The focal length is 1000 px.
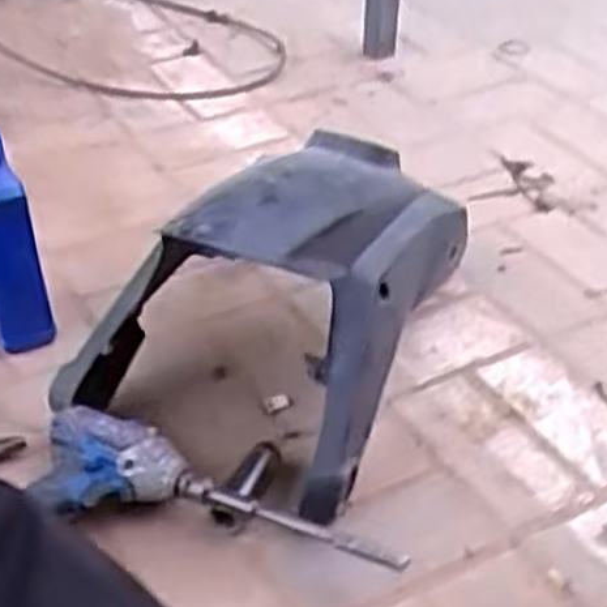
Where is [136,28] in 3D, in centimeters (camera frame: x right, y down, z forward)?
(-21.6, -35.0, 134.2)

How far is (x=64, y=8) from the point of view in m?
1.310

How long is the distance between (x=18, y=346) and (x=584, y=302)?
57.7 centimetres

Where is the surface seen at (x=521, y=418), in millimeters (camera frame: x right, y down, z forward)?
(202, 107, 923)

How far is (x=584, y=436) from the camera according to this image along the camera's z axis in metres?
0.909

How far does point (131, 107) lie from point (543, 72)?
1.987 feet

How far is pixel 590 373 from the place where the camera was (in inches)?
38.60

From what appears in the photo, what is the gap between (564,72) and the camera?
1.483 metres

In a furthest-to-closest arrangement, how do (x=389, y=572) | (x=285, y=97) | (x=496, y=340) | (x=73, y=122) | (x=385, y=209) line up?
(x=285, y=97) > (x=73, y=122) > (x=496, y=340) > (x=385, y=209) > (x=389, y=572)

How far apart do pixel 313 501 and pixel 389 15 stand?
80.6 centimetres

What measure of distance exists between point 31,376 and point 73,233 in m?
0.192

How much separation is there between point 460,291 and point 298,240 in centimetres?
29.9

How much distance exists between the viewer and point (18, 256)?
0.913m

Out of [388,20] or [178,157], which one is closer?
[178,157]

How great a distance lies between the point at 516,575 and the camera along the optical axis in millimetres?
783

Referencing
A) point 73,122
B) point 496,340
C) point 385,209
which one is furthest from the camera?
point 73,122

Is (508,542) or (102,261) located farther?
(102,261)

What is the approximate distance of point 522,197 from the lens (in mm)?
1206

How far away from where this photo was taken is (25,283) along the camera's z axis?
3.026ft

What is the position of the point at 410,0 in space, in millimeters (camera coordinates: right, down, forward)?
(142, -398, 1406)

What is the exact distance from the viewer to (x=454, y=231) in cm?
98.0

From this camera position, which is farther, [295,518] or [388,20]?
[388,20]

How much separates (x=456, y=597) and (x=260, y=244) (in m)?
0.314
